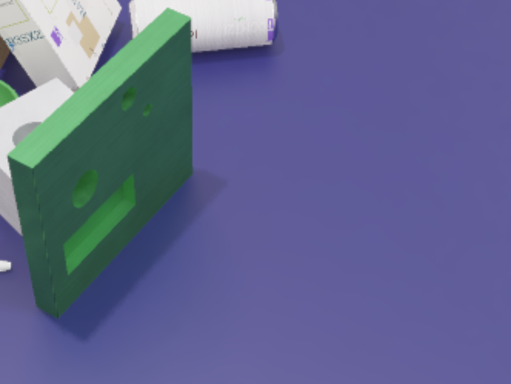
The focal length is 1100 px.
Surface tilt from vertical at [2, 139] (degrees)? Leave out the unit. 90
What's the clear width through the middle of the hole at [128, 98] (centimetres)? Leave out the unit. 1.8
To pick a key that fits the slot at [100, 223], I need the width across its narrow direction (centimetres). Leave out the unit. 3.6
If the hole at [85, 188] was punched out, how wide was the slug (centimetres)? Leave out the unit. 3.0
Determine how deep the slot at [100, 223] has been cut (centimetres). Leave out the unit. 1.1
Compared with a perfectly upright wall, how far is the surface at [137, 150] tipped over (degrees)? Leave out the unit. 0
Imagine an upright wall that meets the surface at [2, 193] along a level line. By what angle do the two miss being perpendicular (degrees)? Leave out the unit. 90
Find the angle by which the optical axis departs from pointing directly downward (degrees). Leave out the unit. 43
